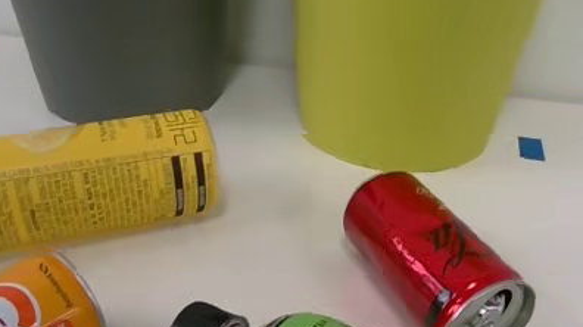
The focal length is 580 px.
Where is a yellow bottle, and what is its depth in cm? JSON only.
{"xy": [74, 181], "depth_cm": 31.4}
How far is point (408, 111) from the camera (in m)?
0.396
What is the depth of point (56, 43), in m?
0.430
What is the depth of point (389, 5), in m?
0.351
